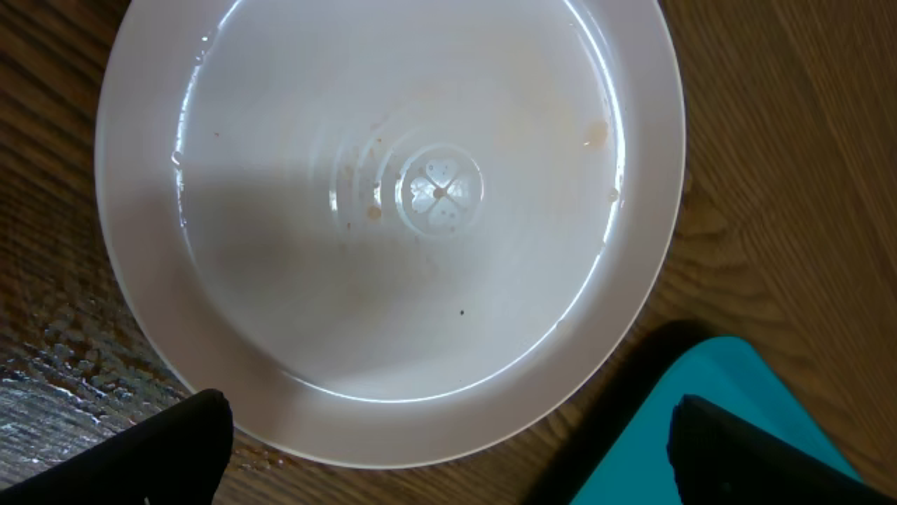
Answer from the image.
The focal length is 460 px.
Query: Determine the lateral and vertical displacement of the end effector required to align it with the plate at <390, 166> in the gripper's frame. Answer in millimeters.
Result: left: 20mm, up: 30mm
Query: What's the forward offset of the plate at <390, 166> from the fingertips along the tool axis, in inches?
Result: 3.3in
